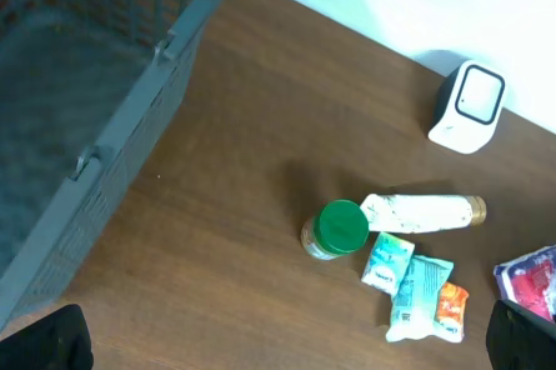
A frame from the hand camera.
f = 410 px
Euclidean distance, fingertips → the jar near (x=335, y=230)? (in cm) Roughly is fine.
41

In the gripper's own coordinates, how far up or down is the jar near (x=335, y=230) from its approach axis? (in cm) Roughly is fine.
down: 20

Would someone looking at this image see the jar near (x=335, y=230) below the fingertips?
no

